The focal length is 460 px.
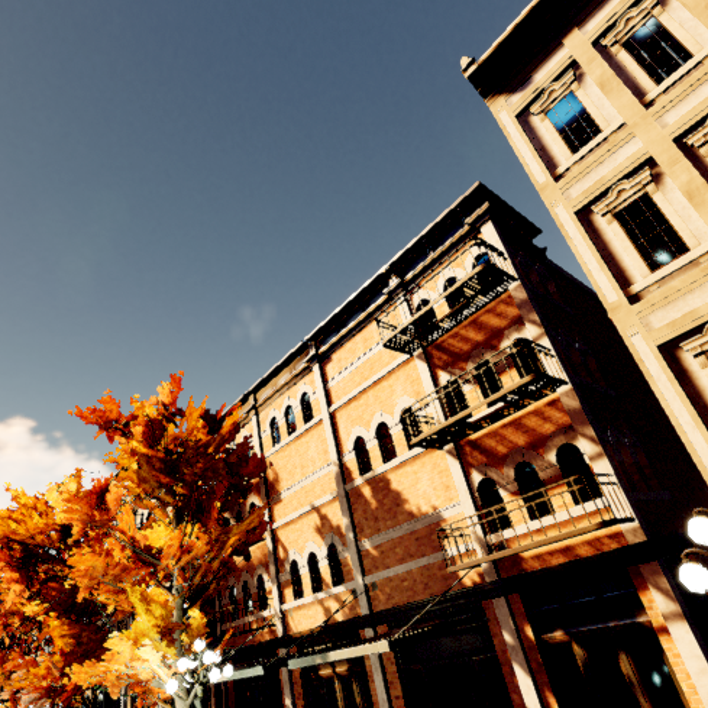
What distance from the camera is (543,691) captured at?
8.35 meters

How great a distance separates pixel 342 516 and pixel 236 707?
8.50 metres

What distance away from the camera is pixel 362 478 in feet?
42.1

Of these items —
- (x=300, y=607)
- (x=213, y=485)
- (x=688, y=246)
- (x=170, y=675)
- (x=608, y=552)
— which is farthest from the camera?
(x=300, y=607)

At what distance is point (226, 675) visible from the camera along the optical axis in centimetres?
997

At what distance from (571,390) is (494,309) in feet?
8.98

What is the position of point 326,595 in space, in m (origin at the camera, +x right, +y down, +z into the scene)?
(-0.77, 6.92, 12.98)

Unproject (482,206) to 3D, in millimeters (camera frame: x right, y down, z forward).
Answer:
(3125, -3531, 11256)

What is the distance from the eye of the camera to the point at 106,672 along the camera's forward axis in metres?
9.64

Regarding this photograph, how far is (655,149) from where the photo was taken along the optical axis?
7832 millimetres

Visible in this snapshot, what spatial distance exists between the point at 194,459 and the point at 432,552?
6384 mm

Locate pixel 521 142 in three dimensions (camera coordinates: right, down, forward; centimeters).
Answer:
(356, -444, 990)

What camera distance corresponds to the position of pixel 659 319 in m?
7.30

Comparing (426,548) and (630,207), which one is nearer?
(630,207)

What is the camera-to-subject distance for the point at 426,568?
10.8 metres

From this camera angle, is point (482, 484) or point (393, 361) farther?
point (393, 361)

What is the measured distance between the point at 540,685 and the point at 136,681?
827cm

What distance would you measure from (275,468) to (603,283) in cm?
1205

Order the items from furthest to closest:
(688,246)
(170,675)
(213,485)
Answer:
(213,485)
(170,675)
(688,246)

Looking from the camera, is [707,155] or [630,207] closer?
[707,155]

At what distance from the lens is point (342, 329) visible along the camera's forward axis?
14957mm

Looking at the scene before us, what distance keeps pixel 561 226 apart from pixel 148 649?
1199cm

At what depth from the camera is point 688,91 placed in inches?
302
